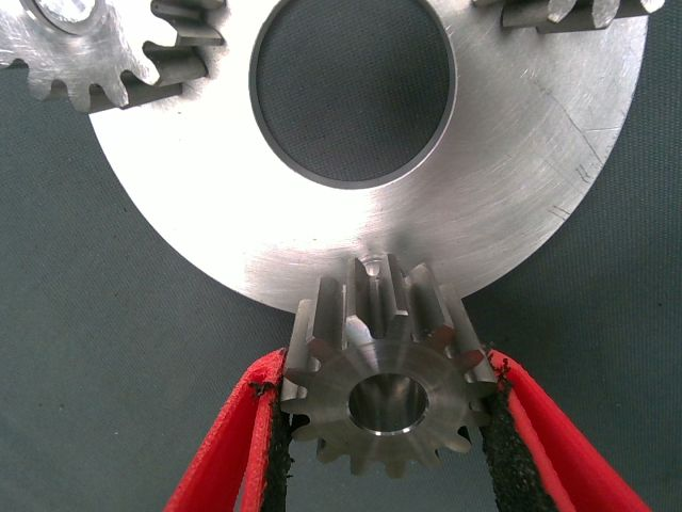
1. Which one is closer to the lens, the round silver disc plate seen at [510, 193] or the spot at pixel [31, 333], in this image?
The nearer to the camera, of the round silver disc plate seen at [510, 193] and the spot at pixel [31, 333], is the round silver disc plate seen at [510, 193].
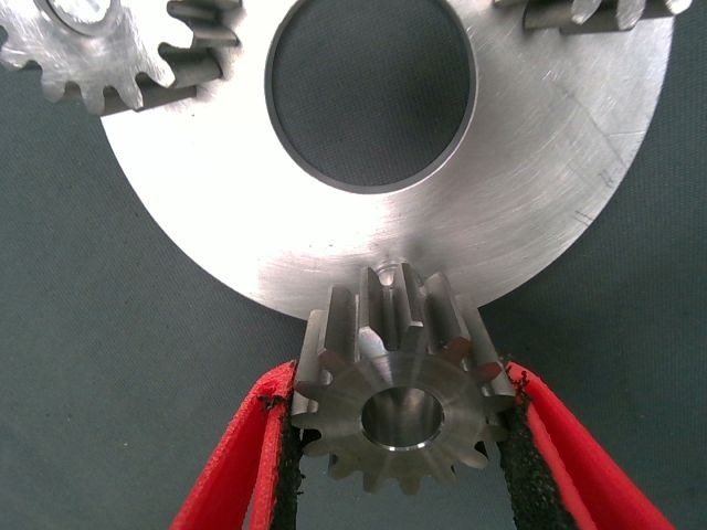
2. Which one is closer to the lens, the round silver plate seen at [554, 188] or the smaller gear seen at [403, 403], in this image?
The nearer to the camera, of the round silver plate seen at [554, 188] and the smaller gear seen at [403, 403], is the smaller gear.
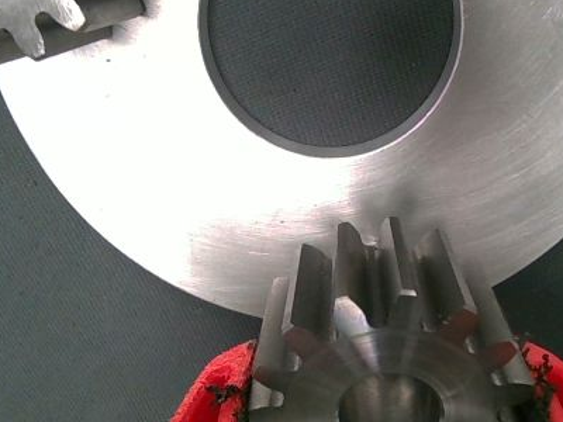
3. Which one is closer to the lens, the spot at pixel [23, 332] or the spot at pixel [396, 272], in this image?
The nearer to the camera, of the spot at pixel [23, 332] and the spot at pixel [396, 272], is the spot at pixel [396, 272].
